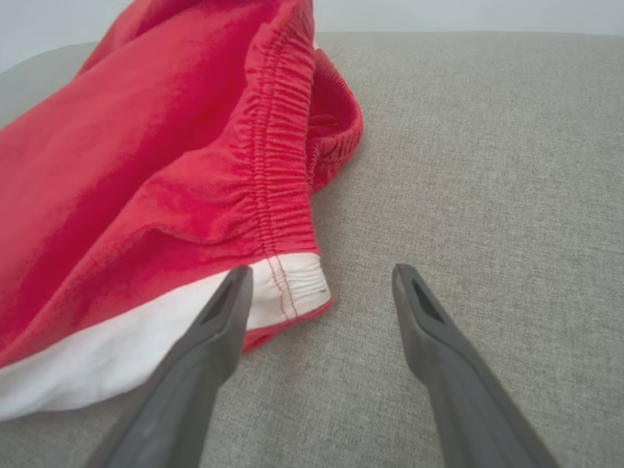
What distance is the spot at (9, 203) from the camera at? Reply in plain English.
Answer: The camera sees the spot at (9, 203) at a depth of 12.0 cm.
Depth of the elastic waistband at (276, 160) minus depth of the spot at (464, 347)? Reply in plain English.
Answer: Measured from the camera, the elastic waistband at (276, 160) sits behind the spot at (464, 347) by 3.5 cm.
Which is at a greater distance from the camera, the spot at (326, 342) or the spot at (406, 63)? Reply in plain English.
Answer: When the spot at (326, 342) and the spot at (406, 63) are compared by camera distance, the farther is the spot at (406, 63).
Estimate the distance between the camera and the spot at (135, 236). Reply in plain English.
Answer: The range from the camera to the spot at (135, 236) is 10.6 cm.
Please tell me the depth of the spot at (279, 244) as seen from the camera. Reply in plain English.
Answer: The distance between the lens and the spot at (279, 244) is 10.8 cm.
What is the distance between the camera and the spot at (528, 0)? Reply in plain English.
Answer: The range from the camera to the spot at (528, 0) is 36.3 cm.
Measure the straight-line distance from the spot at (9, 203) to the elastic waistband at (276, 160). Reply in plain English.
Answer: The distance of the spot at (9, 203) from the elastic waistband at (276, 160) is about 9.1 cm.
